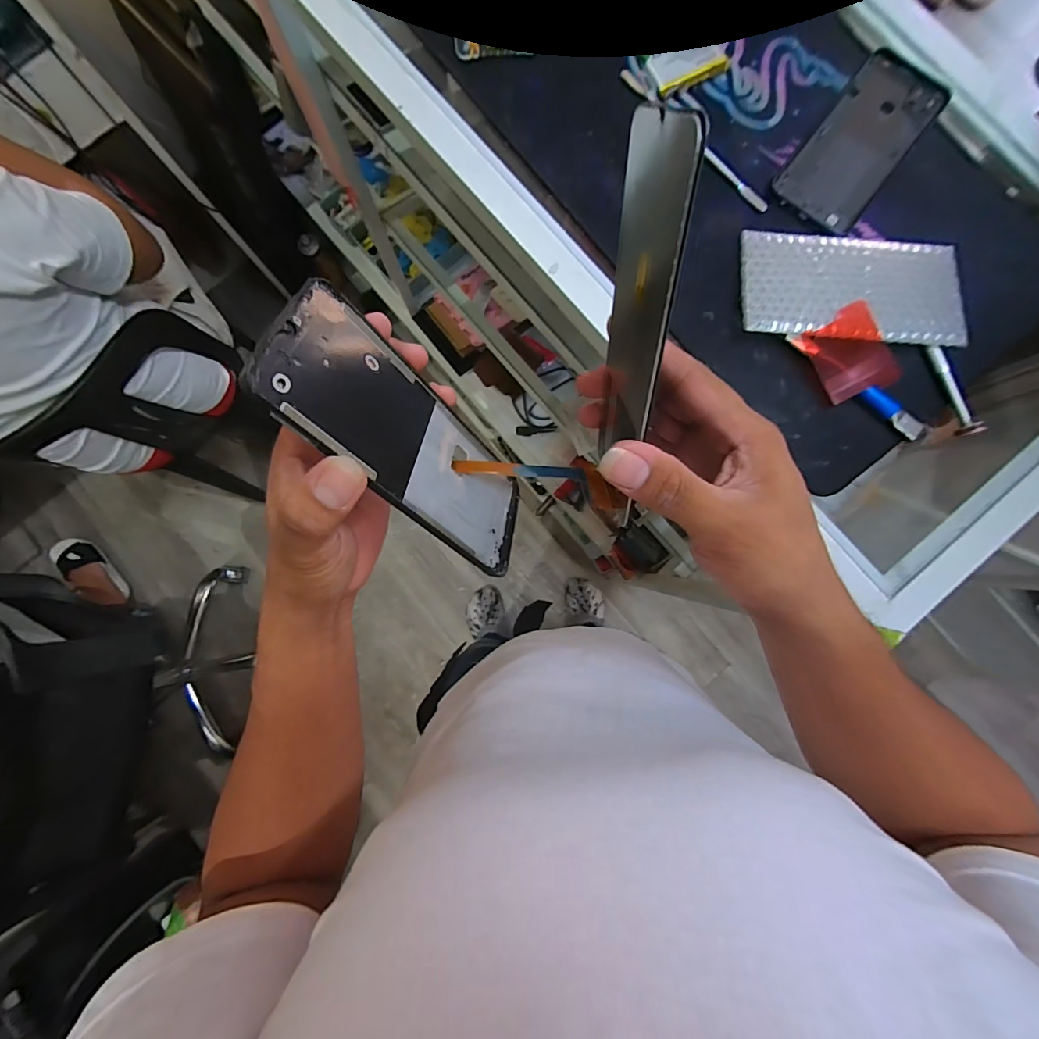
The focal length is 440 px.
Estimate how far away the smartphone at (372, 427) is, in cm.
22.3
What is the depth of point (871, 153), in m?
0.354
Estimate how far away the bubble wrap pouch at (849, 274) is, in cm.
34.0
